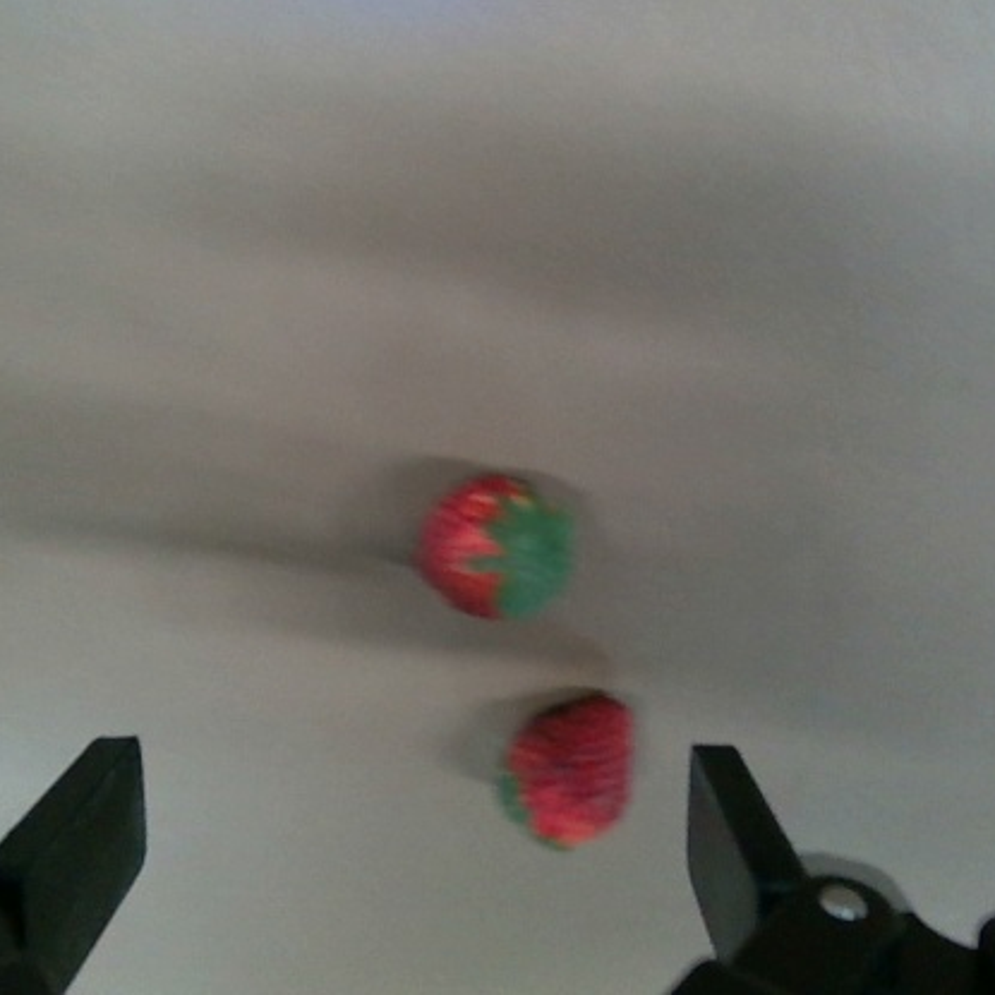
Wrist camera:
Question: To center the gripper on the strawberry at pixel <492, 550>, go left or right?
Options: left | right
Answer: right

Question: How far is the strawberry at pixel <492, 550> displaced vertically from the end effector's aim, in the end effector frame?
Options: down: 3.0 centimetres | up: 3.0 centimetres
Answer: up: 3.0 centimetres

Question: Question for the scene: gripper goes 6.2 centimetres ahead in its facing direction — is the strawberry at pixel <492, 550> still beyond it?
Options: Yes | No
Answer: No

